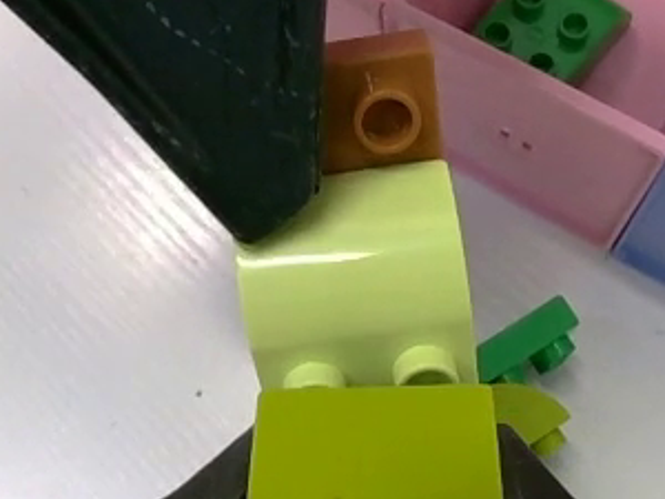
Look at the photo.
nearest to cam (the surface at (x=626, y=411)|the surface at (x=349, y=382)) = surface at (x=349, y=382)
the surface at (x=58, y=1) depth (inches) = 4.2
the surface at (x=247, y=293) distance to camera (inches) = 4.8
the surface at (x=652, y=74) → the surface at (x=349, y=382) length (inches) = 7.4
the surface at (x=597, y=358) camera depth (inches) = 9.8
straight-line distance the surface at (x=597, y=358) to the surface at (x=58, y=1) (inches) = 7.4
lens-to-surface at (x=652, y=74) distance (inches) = 10.6
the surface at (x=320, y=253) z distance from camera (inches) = 4.7
